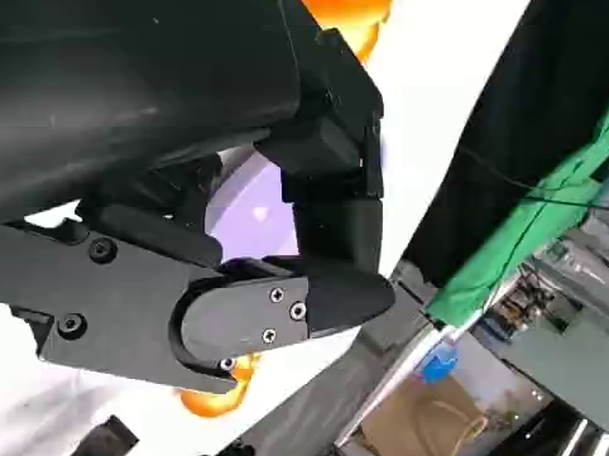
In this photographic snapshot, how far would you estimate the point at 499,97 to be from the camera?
0.738m

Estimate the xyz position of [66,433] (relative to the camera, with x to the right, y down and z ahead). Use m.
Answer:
(-0.184, 0.160, 0.377)

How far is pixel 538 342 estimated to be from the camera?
4.132 ft

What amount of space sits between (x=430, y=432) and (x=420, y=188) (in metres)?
0.915

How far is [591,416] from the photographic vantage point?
44.62 inches

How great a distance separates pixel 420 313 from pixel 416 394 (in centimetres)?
41.4

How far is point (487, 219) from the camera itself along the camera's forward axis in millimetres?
835

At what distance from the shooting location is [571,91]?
69.8 cm

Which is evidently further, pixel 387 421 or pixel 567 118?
pixel 387 421

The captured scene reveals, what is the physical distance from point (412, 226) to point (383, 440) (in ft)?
2.825

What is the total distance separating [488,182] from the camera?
805 millimetres

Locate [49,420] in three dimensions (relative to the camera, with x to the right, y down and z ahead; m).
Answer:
(-0.182, 0.138, 0.348)

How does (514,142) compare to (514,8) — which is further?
(514,142)

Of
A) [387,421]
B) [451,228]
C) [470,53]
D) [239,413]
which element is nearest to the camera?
[470,53]

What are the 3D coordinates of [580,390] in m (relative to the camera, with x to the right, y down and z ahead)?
(0.670, 0.397, 1.177)

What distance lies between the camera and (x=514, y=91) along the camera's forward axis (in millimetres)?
728

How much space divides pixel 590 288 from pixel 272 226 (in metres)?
1.329

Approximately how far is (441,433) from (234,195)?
1195 millimetres

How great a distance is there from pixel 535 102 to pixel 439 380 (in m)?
0.865

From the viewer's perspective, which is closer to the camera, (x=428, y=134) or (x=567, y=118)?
(x=428, y=134)

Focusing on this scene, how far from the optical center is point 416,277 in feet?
3.202

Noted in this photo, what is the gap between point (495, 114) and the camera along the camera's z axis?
0.752 metres

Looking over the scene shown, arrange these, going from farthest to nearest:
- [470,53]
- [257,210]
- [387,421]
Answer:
[387,421] → [470,53] → [257,210]
